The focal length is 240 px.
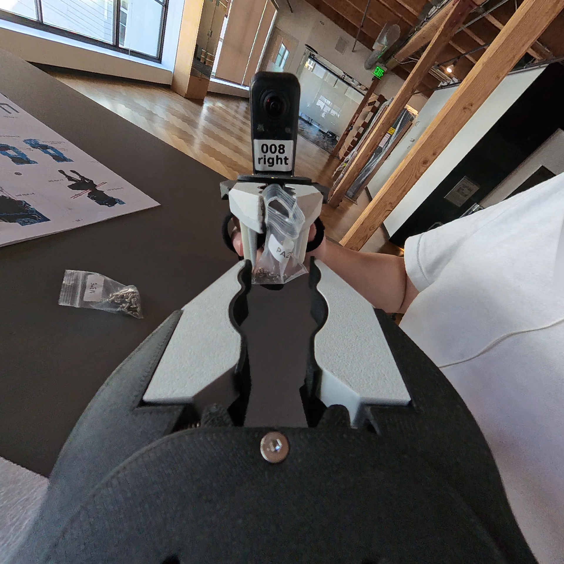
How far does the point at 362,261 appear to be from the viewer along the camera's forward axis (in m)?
0.35

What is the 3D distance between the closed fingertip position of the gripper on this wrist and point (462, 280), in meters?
0.22

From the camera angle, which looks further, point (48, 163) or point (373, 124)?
point (373, 124)

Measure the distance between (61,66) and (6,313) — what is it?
187.07 inches

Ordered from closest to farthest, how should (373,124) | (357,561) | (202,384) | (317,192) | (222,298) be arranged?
1. (357,561)
2. (202,384)
3. (222,298)
4. (317,192)
5. (373,124)

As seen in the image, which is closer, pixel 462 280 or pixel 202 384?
pixel 202 384

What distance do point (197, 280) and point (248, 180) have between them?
0.403ft

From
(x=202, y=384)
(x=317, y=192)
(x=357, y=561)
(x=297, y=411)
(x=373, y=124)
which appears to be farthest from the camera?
(x=373, y=124)

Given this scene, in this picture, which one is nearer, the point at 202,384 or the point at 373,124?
the point at 202,384

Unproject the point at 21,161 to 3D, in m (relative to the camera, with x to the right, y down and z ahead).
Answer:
(-0.293, -0.135, 0.265)

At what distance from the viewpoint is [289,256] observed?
0.12 meters

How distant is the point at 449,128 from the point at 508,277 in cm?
225.6

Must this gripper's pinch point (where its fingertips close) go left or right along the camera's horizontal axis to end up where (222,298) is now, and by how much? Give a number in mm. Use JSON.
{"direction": "left", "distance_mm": 24}

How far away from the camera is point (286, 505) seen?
0.139 feet

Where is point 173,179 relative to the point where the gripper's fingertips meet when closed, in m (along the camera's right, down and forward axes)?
(-0.180, -0.156, 0.241)

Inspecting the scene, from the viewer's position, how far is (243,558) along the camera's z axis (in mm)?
37

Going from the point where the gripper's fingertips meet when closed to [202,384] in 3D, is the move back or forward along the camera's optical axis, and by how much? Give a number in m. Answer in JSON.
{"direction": "back", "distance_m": 0.086}

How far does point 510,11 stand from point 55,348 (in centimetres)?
544.9

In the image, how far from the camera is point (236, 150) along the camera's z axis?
13.846 ft

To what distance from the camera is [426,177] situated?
4616mm

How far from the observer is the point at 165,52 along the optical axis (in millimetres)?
4683

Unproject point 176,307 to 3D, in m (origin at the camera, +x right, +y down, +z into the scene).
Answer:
(-0.102, 0.025, 0.229)

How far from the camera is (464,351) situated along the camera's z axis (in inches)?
8.48

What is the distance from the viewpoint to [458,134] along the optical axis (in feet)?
13.98

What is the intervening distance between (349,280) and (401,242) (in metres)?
4.98

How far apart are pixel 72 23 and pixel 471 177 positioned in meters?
6.24

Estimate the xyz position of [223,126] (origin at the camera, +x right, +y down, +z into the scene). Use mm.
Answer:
(-1212, -3239, 4918)
